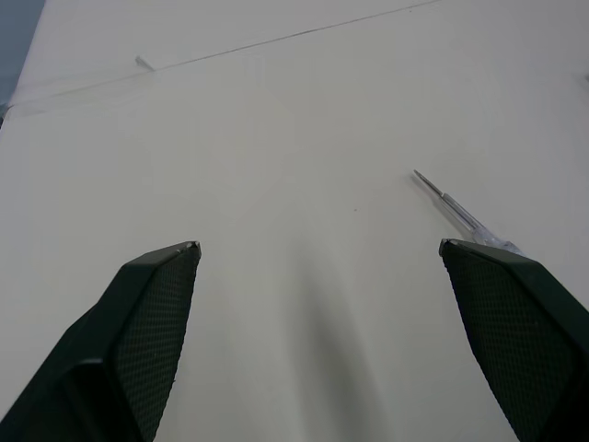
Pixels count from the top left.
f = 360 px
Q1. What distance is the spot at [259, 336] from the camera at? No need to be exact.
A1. 157 mm

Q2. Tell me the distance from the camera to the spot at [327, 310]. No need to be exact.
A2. 161 mm

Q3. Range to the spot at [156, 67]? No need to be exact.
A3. 264 mm

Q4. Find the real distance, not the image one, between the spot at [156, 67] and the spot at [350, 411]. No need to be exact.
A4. 258 mm

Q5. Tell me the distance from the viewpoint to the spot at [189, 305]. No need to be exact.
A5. 94 mm

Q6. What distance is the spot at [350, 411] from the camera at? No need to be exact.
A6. 140 mm

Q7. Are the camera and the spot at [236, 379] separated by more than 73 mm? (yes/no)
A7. yes

